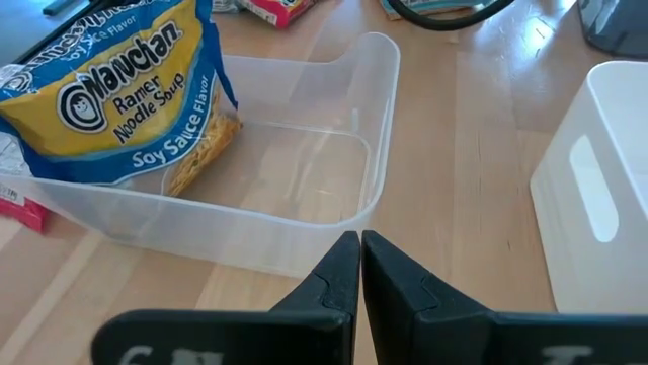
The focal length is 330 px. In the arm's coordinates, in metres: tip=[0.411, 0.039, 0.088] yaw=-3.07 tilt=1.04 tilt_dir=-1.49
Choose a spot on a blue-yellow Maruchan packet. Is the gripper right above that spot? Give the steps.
Blue-yellow Maruchan packet: pixel (117, 117)
Where the gripper would land: (348, 329)
Offset right in the image ~ -0.119 m
Offset up in the image ~ 0.080 m
Image right, in the arm's axes = (cos(yaw), sin(yaw)) = (cos(-3.07), sin(-3.07)) = (-0.997, -0.072)
Image up, in the arm's axes = (-sin(yaw), cos(yaw)) = (0.072, -0.997)
Move = offset right * image right + offset up * image up = -0.119 * (-0.997, -0.072) + 0.080 * (0.072, -0.997) = (0.124, -0.071) m
New position = tip + move = (0.411, 0.039) + (0.124, -0.071) = (0.535, -0.032) m
Distance to move = sqrt(0.124**2 + (-0.071)**2) = 0.143 m
Lined up (within 0.02 m)? 0.143 >= 0.02, so no
